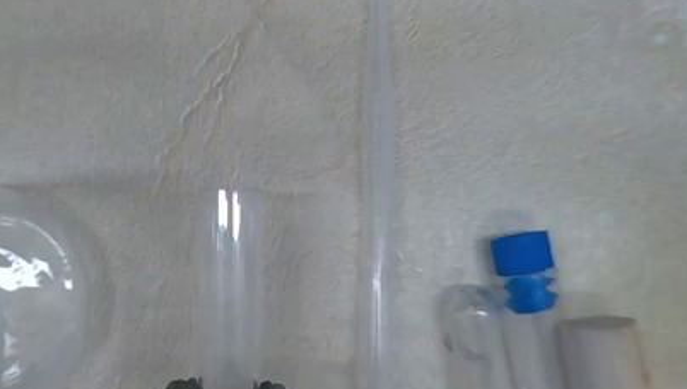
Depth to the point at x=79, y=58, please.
17.0 cm.

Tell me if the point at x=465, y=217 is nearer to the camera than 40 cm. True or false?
True.

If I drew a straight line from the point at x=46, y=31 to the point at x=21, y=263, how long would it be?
5.5 cm.

